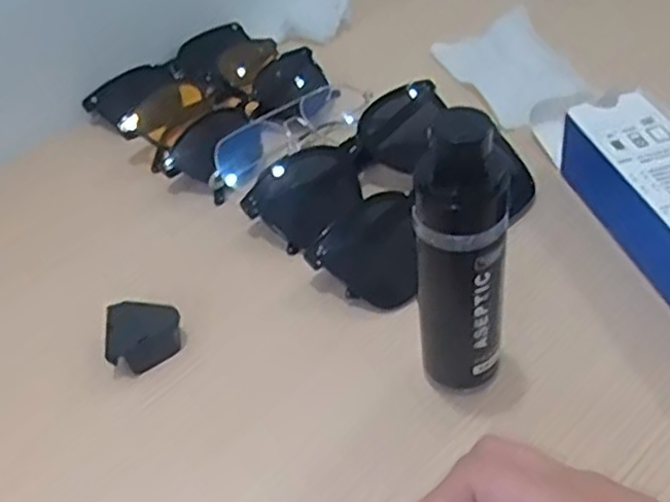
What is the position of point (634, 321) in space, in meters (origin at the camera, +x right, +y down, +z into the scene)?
(0.148, 0.035, 0.371)

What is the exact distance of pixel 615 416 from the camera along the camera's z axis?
337 mm

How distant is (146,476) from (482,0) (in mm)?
419

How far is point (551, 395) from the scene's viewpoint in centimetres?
34.9

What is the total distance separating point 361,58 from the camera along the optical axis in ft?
1.907

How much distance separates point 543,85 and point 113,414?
0.347m

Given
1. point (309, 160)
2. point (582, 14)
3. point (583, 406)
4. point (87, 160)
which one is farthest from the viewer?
point (582, 14)

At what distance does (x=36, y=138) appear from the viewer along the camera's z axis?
54.6 cm

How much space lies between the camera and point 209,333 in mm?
422

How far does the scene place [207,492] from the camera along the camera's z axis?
15.83 inches

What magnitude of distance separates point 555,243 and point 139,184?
0.267 m

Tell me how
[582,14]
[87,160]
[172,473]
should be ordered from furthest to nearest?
[582,14] > [87,160] > [172,473]

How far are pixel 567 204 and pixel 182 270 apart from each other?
9.01 inches

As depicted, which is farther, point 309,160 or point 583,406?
point 309,160

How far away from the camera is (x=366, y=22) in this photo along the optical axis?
1.952 feet

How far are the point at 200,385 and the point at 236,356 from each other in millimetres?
25

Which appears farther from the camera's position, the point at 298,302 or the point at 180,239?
the point at 180,239

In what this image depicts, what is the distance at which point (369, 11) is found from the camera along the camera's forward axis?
0.597 m

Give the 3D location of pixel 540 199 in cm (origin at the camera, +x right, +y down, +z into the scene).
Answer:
(12.0, -3.0, 43.7)

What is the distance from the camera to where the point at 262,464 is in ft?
1.326

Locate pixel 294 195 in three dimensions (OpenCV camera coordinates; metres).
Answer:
(-0.023, -0.032, 0.437)

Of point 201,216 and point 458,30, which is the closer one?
point 201,216

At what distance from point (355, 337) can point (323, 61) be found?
273 millimetres
